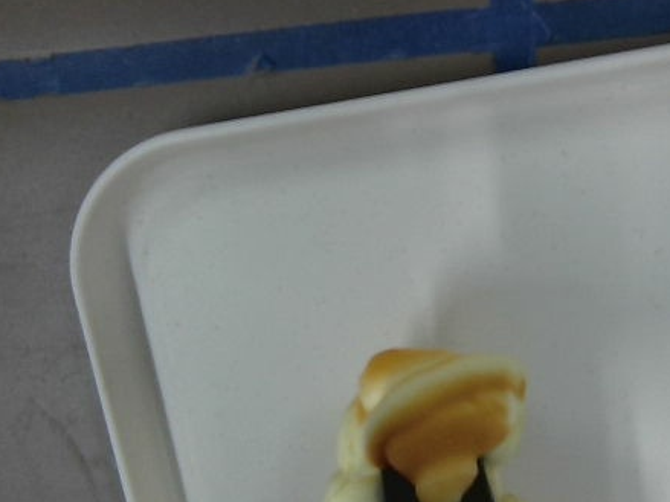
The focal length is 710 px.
### From the camera's viewpoint, is the spot at (447, 397) closer in than the spot at (298, 295)?
yes

### Verify: the spot at (405, 185) has smaller depth from the camera than the spot at (6, 388).
yes

### is the spot at (162, 209) closer than 7.4 centimeters to the camera
no

### If I'm looking through this camera, how far away is the spot at (164, 208) (cm)?
about 18.1 centimeters

### What's the distance from my viewpoint to the spot at (350, 344) (cm)?
about 18.3 centimeters

